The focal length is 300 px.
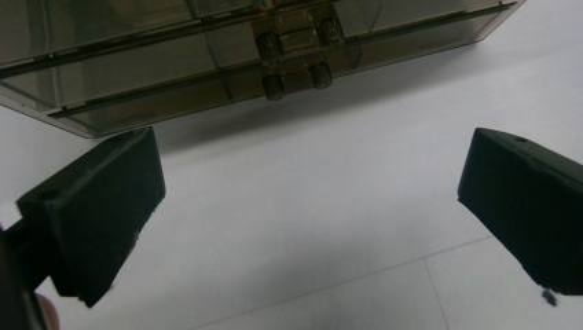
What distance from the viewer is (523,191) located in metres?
0.068

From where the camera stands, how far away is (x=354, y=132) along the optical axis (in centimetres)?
16.8

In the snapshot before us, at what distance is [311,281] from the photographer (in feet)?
0.504

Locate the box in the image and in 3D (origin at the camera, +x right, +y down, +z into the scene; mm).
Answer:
(171, 57), at (-47, -42, 115)

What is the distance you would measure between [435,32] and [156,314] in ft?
0.657

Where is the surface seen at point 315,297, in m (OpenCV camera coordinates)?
(0.012, 0.068, 0.152)

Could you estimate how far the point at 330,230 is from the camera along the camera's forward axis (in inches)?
6.23

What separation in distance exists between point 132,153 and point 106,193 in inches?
0.53

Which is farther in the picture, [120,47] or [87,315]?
[87,315]

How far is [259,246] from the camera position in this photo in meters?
0.156

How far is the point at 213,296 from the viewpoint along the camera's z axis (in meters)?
0.151

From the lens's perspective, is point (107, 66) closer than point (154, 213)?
Yes

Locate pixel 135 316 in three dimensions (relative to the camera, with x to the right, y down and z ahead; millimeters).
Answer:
(-78, 76, 148)

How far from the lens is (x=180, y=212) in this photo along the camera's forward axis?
0.157m

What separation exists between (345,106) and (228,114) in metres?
0.066

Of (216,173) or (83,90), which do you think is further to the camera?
(216,173)

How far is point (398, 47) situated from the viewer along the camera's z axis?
156 mm

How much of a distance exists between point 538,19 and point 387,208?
0.500 feet
